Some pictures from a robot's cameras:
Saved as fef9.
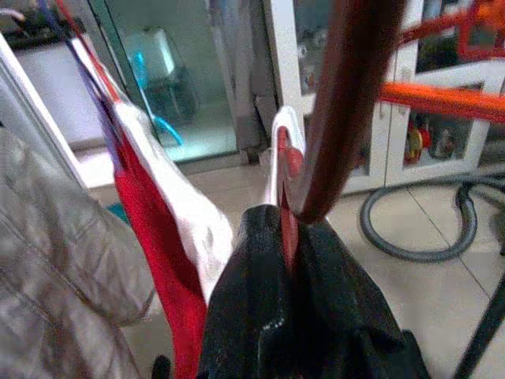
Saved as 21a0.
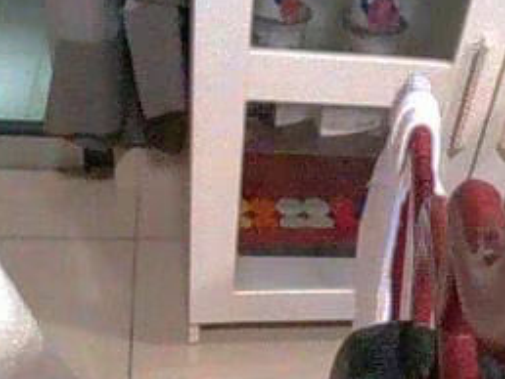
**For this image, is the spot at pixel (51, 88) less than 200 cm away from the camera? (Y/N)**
Y.

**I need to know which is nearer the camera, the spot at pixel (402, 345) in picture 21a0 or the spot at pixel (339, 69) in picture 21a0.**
The spot at pixel (402, 345) in picture 21a0.

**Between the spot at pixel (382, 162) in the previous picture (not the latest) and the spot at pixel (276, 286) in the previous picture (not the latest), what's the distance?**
115.1 cm.

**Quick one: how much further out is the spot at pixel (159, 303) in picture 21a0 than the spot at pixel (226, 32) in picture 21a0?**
30.6 cm.

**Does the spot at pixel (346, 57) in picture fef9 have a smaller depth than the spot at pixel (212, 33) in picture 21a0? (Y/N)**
Y.

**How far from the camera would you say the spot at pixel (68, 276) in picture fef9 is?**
45.2 cm.

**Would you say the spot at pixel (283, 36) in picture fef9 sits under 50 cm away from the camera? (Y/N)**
N.

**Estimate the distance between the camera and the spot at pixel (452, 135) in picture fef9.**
107.1 cm.

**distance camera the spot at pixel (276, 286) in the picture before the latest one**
6.1 cm.

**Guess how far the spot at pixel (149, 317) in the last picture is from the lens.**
114.2 cm.

